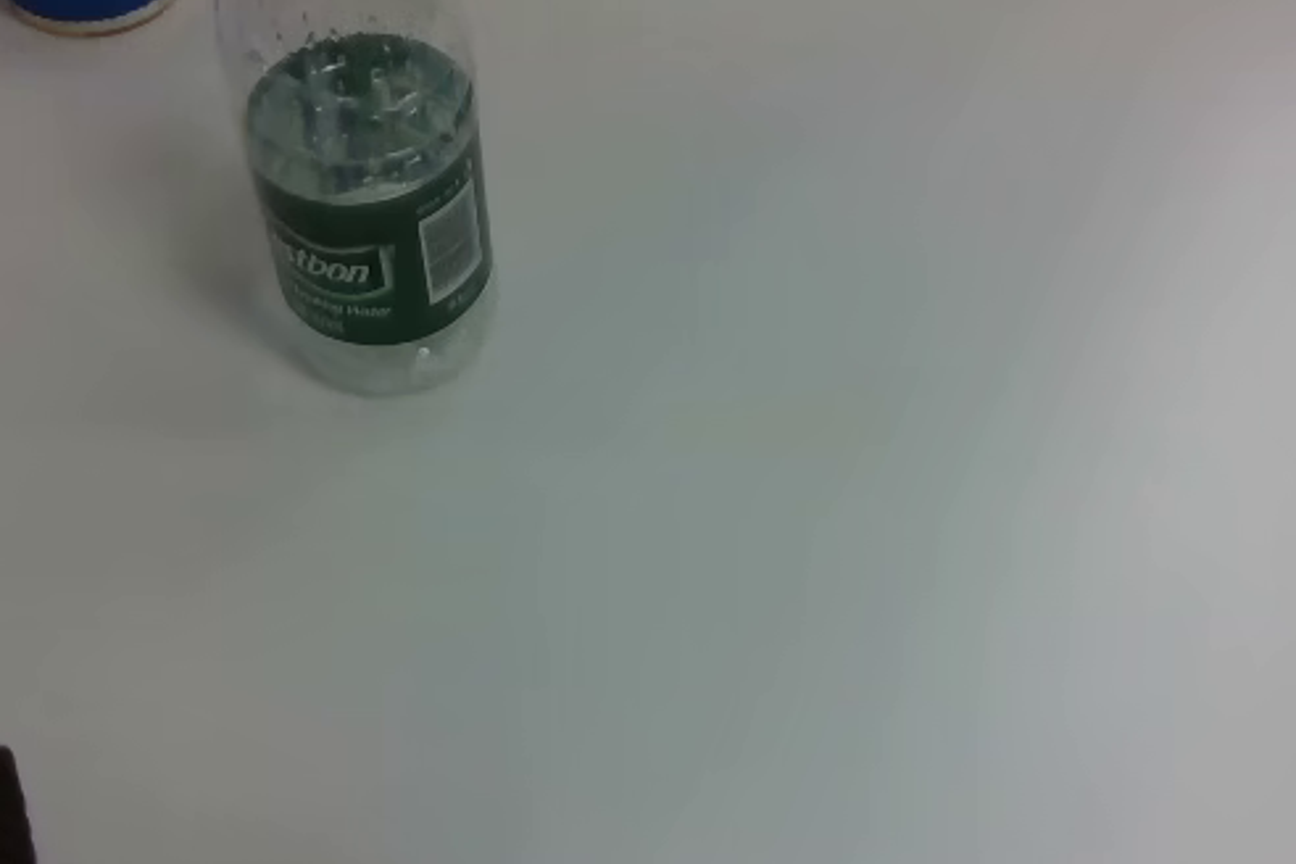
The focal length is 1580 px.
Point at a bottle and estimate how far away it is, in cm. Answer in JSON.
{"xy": [343, 51], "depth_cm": 36.1}
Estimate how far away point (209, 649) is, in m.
0.399
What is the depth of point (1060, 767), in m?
0.385
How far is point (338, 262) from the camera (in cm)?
39.8
